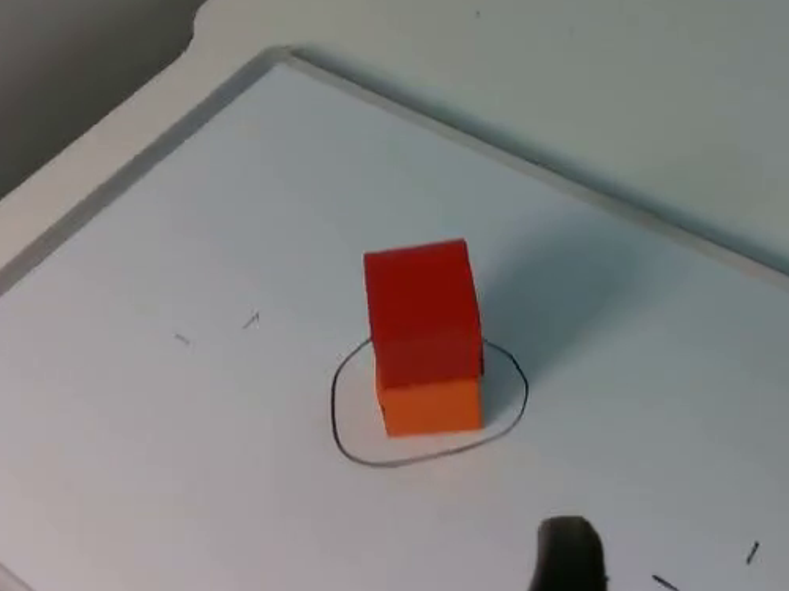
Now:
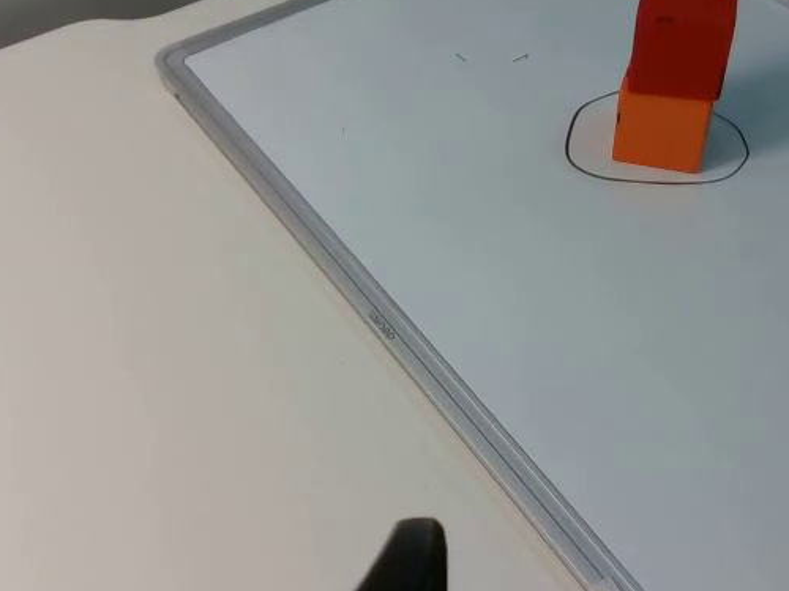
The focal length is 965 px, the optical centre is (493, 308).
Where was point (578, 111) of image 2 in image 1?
[335, 375]
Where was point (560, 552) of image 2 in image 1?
out of view
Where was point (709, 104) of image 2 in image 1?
[474, 380]
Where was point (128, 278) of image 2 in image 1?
out of view
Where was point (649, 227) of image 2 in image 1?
[450, 519]
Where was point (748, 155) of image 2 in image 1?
[528, 387]
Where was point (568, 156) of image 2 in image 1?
[339, 442]
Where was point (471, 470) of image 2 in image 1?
out of view
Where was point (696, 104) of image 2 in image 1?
[461, 383]
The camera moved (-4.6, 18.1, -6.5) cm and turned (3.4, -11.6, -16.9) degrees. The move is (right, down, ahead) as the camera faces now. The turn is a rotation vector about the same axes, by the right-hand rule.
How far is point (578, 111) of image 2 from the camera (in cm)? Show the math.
In image 1: (335, 375)
Lens distortion: small
Without the rotation = (335, 375) rotated by (-3.4, 11.6, 16.9) degrees = (508, 411)
Disparity in y = 411 - 111 = 300 px
Pixels from centre = 411 - 308 = 103 px
Depth = (focal length * move down - pixels from centre * move ahead) / disparity = (965 * 18.1 - 103 * (-6.5)) / 300 = (17466.5 - (-669.5)) / 300 = 18136 / 300 = 60.5 cm
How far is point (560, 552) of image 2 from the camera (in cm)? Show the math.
In image 1: out of view, so can't triangulate
Depth by eye: about 41.4 cm
